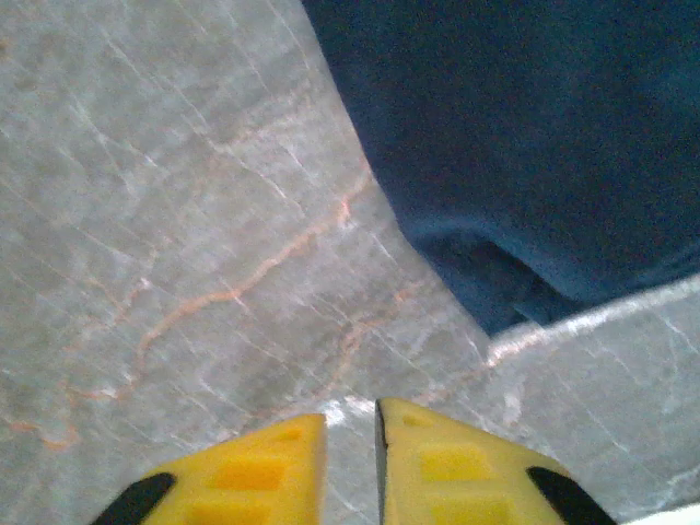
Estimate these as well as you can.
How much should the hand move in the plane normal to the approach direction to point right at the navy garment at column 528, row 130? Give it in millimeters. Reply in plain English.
The sideways and vertical offset from the gripper's axis to the navy garment at column 528, row 130 is 49 millimeters to the right and 53 millimeters up.
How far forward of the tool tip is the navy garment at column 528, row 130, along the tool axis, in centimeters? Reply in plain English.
The forward distance from the fingertips along the gripper's axis to the navy garment at column 528, row 130 is 5.5 centimeters.
